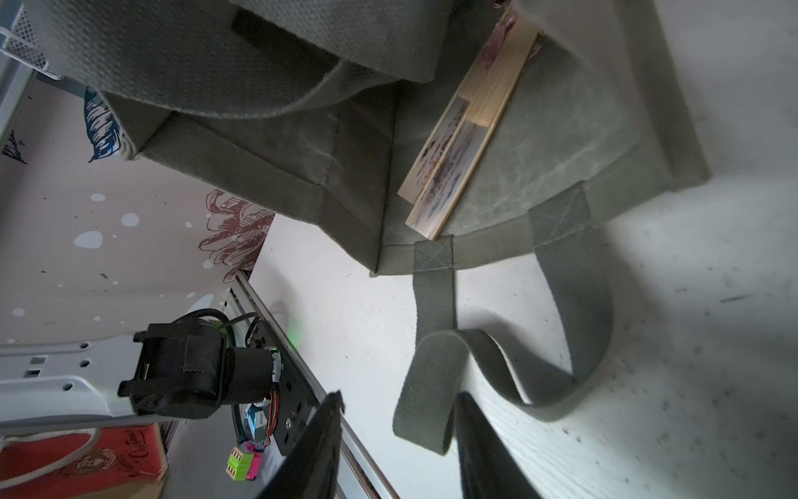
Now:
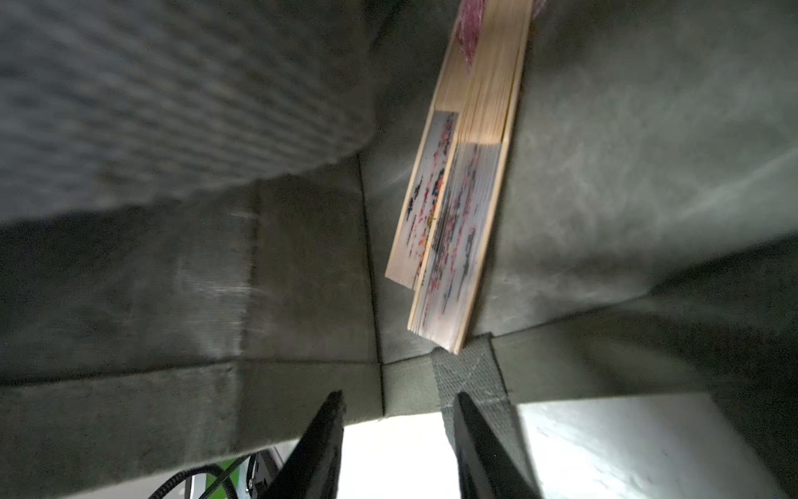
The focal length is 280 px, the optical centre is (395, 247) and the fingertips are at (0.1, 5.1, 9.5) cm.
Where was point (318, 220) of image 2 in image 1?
[364, 143]
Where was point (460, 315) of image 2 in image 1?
[439, 220]
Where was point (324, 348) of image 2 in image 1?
[357, 211]
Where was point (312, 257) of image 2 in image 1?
[358, 162]
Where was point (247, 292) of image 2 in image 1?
[331, 158]
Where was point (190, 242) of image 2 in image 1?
[306, 120]
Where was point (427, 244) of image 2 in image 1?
[430, 177]
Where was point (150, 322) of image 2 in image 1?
[287, 151]
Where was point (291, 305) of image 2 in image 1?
[347, 178]
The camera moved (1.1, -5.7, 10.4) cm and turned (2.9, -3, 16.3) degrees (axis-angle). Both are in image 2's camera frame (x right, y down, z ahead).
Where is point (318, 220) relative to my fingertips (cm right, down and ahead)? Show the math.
In image 1: (364, 143)
Lens distortion: small, but non-square pixels can throw off triangulation
Depth ~ 18.9 cm
Right of the camera ~ -5.3 cm
Down from the camera ~ -1.7 cm
Offset = (right, down, depth) - fingertips = (-5.3, -1.7, 18.9) - (0.1, 5.1, 9.5) = (-5.4, -6.8, 9.4) cm
Between the fingers? no
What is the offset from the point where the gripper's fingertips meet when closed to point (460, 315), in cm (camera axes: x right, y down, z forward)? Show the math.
In image 1: (439, 220)
Lens distortion: small, but non-square pixels can throw off triangulation
Depth ~ 15.1 cm
Right of the camera ~ 3.5 cm
Down from the camera ~ 3.4 cm
Offset = (right, down, depth) - fingertips = (3.5, 3.4, 15.1) - (0.1, 5.1, 9.5) = (3.4, -1.7, 5.6) cm
Between the fingers? no
